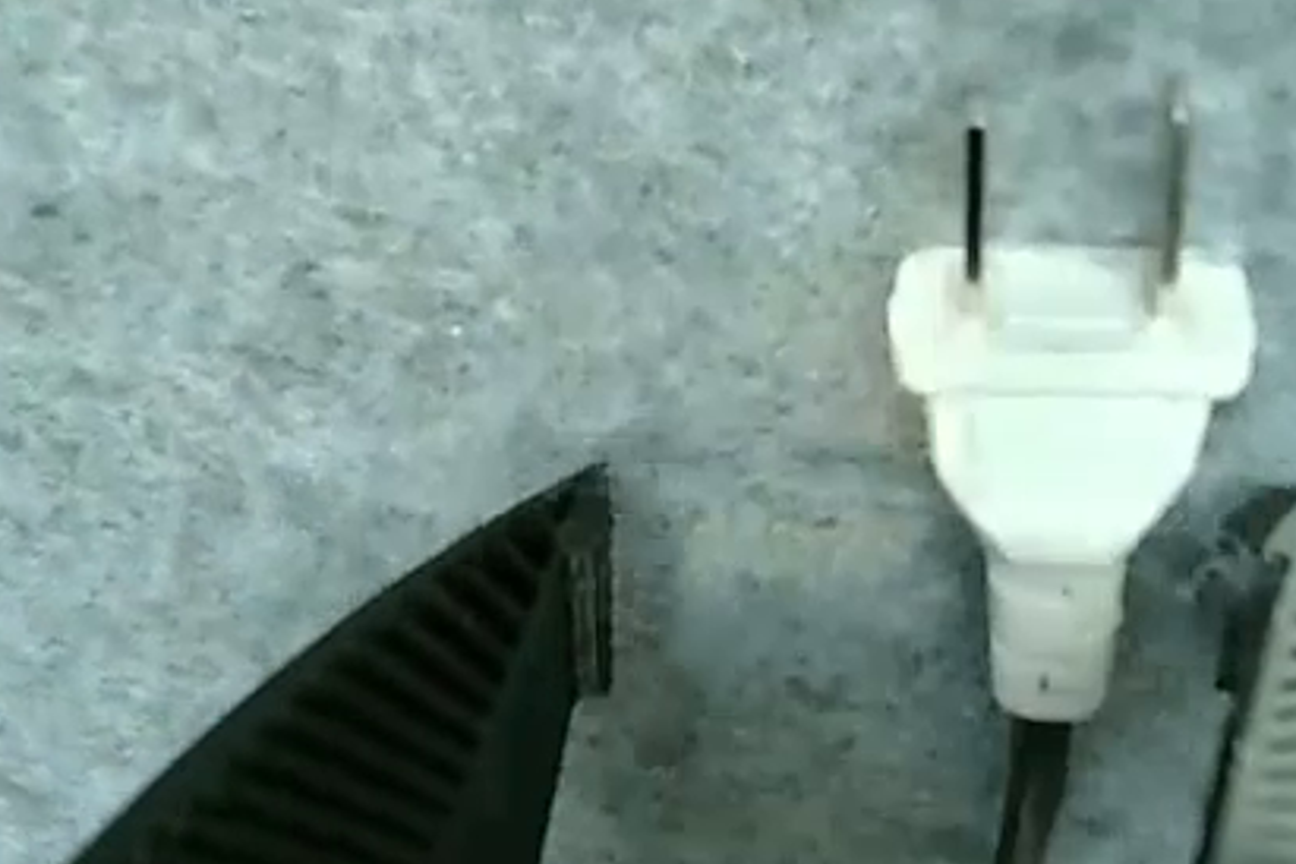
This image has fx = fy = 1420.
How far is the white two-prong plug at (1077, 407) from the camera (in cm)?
9.7
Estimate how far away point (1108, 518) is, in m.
0.102
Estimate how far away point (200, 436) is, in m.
0.128
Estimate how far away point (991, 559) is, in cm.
11.0
